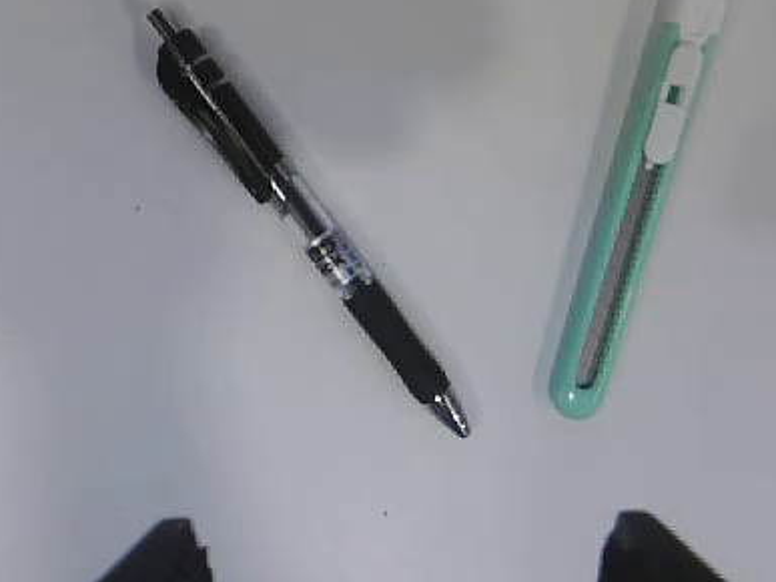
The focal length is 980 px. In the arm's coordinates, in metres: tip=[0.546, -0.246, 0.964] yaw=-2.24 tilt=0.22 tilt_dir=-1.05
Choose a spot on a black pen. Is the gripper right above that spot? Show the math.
Black pen: pixel (191, 79)
Where the gripper would land: (338, 298)
Gap right in the picture ≈ -0.038 m
Gap up in the picture ≈ 0.059 m
Picture right, in the arm's axes = (cos(yaw), sin(yaw)) = (cos(-2.24), sin(-2.24)) = (-0.620, -0.784)
Picture up, in the arm's axes = (-sin(yaw), cos(yaw)) = (0.784, -0.620)
Move = gap right · picture right + gap up · picture up = -0.038 · (-0.620, -0.784) + 0.059 · (0.784, -0.620) = (0.070, -0.007) m
Target = tip + move = (0.546, -0.246) + (0.070, -0.007) = (0.616, -0.253) m
Distance to move = √(0.070² + (-0.007)²) = 0.070 m
Lined up (within 0.02 m)? 0.070 ≥ 0.02, so no
